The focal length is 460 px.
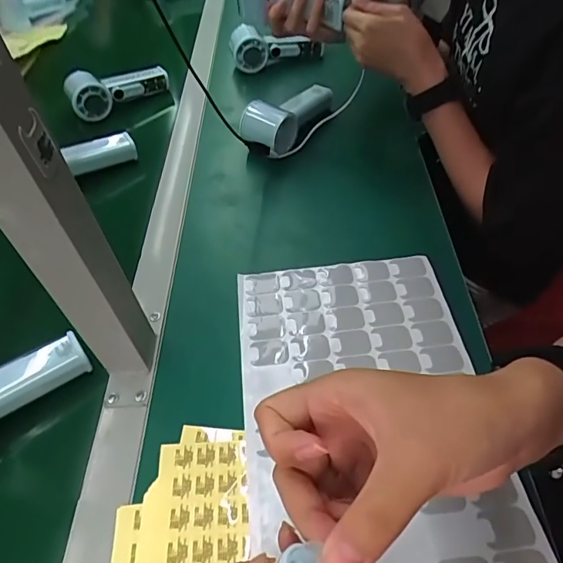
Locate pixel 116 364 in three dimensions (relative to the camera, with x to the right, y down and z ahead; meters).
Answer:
(-0.144, 0.072, 0.400)

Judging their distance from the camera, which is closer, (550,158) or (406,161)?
(550,158)

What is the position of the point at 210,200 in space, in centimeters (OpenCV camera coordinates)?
(-8.6, -9.7, 55.1)

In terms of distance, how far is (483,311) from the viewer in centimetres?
68.5

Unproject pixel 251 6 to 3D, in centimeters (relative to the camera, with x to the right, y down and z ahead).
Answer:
(-3.5, -32.7, 54.6)

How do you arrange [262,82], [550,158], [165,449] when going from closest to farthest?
[165,449] < [550,158] < [262,82]

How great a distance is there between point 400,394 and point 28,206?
0.743ft

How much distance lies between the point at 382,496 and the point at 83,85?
0.670 meters

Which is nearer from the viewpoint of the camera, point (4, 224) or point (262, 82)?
point (4, 224)

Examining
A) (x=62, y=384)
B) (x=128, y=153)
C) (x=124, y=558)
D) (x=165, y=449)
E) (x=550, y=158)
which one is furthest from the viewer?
(x=128, y=153)

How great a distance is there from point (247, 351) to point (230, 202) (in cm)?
20.7

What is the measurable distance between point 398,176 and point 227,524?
0.474 m

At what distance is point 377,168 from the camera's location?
610 millimetres

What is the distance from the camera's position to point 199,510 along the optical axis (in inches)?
13.06

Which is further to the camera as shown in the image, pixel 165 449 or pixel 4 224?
pixel 165 449

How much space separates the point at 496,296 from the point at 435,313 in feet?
0.965

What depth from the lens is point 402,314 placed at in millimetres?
429

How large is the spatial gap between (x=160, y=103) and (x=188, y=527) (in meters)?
0.635

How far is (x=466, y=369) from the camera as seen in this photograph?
387 mm

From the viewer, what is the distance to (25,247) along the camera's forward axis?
11.40 inches

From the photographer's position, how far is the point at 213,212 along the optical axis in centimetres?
54.1

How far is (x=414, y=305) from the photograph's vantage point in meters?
0.434

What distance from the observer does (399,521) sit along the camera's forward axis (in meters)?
0.171
